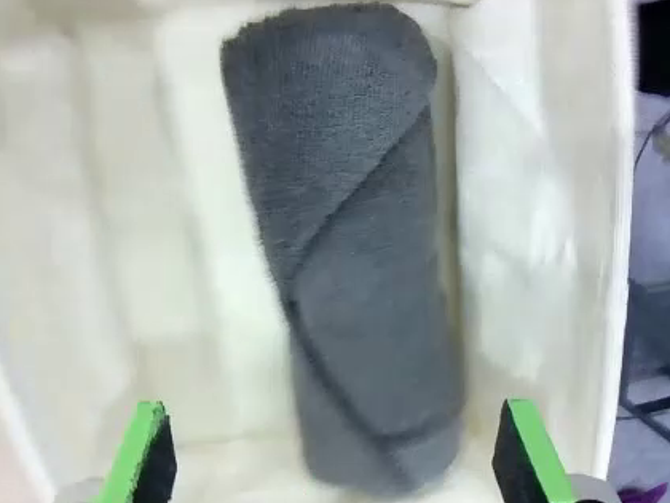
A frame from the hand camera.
required jaw opening for the dark grey towel at (x=329, y=85) - 2.6 in
the dark grey towel at (x=329, y=85) depth from viewpoint - 7.5 in
